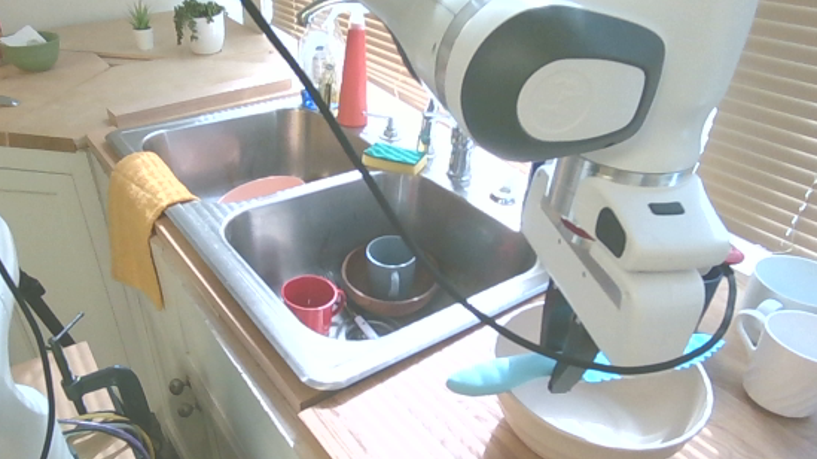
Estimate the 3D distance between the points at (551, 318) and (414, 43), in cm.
25.3
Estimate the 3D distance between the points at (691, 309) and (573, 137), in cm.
13.3
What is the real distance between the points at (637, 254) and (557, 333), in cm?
17.2
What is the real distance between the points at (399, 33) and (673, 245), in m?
0.222
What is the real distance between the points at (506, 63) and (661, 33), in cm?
8.4
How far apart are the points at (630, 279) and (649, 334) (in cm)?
3.7
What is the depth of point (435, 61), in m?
0.358
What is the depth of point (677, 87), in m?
0.326
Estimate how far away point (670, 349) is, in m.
0.367
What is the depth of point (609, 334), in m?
0.395
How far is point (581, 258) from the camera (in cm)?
42.9
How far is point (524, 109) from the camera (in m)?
0.308
